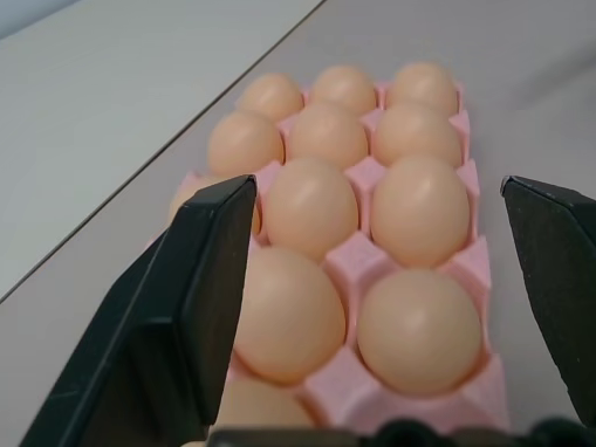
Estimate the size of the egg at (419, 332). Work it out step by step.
Real size ~ 3.6 cm
Edge pixels: (419, 269), (419, 394)
Size in the image = 394 - 269 = 125 px
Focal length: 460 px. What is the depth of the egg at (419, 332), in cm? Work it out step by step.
Depth = focal length * real size / size in the image = 460 * 3.6 / 125 = 13.2 cm
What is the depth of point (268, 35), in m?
0.41
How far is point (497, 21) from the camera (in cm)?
36.6
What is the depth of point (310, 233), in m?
0.17
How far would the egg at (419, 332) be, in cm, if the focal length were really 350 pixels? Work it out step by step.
Depth = focal length * real size / size in the image = 350 * 3.6 / 125 = 10.1 cm
